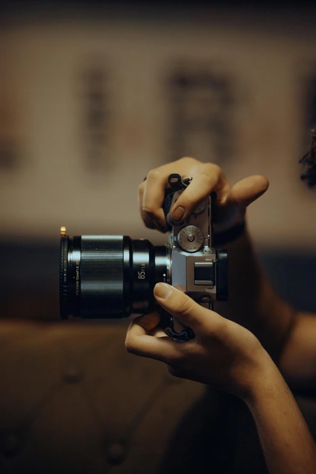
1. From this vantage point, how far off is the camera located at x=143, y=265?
0.55 m
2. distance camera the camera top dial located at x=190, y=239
0.52 m
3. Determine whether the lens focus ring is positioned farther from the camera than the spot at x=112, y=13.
No
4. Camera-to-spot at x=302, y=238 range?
0.77 m
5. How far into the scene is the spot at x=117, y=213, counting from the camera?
0.75 m
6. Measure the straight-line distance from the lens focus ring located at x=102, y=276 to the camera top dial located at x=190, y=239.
0.09 m
